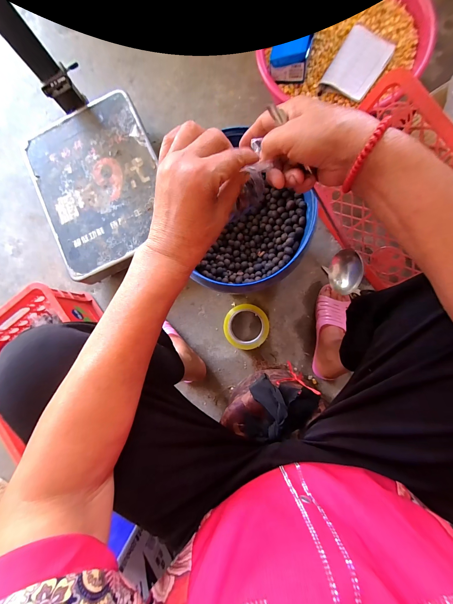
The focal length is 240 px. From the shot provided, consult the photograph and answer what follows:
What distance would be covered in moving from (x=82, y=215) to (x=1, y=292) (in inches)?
14.48

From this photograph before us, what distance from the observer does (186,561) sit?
207mm

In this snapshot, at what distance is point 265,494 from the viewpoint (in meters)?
0.221

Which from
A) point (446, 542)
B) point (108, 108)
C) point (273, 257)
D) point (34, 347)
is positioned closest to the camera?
point (446, 542)

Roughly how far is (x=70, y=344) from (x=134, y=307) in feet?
0.290

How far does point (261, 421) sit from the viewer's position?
0.440 m

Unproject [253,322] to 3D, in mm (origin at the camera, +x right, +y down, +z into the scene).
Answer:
(71, 54, 630)

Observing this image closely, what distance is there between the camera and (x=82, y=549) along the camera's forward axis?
15.3 cm

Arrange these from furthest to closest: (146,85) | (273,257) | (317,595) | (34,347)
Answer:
(146,85), (273,257), (34,347), (317,595)

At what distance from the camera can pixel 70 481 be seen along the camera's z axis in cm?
17.1

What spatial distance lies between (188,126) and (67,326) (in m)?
0.221

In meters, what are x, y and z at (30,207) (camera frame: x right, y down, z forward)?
(-0.587, -0.282, 0.715)

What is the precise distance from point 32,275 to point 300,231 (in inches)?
29.47

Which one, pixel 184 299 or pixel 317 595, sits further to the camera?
pixel 184 299

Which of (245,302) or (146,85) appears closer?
(245,302)

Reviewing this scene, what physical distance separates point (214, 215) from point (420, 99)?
477 mm

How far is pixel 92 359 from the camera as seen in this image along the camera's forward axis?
0.620ft

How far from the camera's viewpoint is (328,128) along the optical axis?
179 mm

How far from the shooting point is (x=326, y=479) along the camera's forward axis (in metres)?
0.226

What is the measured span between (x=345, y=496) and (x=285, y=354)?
1.360 ft

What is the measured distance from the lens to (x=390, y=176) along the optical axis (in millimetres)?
176

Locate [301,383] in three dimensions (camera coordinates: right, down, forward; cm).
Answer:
(15.1, 16.4, 48.0)

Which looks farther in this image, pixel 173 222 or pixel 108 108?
pixel 108 108
